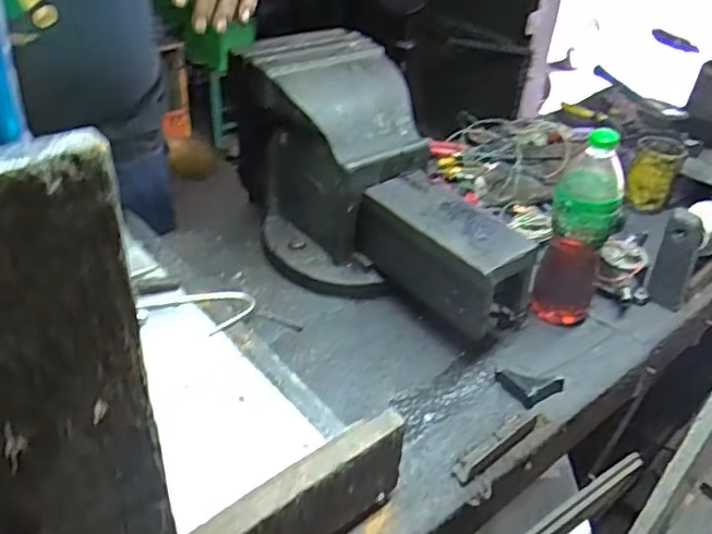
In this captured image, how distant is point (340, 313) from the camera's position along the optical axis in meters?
0.87

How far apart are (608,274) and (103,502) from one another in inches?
30.01

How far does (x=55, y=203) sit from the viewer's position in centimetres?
26.8

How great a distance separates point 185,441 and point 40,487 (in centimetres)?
32.2

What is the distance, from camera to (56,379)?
0.31 m

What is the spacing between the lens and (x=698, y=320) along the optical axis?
946mm

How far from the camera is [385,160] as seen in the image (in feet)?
2.78

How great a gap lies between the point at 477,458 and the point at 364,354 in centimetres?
19.2

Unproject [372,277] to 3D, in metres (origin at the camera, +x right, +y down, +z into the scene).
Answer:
(0.023, 0.014, 0.888)

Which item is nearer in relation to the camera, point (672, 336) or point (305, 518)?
point (305, 518)

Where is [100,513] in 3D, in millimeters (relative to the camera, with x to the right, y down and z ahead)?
(-149, 144, 376)

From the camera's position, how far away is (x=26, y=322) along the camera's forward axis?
0.933ft

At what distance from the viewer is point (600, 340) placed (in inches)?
34.06

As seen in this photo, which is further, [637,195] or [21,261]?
[637,195]

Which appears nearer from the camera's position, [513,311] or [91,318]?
[91,318]

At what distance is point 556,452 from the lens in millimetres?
762

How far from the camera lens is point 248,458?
0.65 meters

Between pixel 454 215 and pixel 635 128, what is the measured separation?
2.997 feet

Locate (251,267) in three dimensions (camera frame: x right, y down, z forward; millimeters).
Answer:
(-152, 1, 934)

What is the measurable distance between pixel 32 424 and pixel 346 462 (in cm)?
29.4

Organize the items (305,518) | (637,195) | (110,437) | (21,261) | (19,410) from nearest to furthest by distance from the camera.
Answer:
1. (21,261)
2. (19,410)
3. (110,437)
4. (305,518)
5. (637,195)

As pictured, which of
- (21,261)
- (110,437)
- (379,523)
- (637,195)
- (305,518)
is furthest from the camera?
(637,195)

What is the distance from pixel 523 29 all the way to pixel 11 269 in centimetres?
265.9
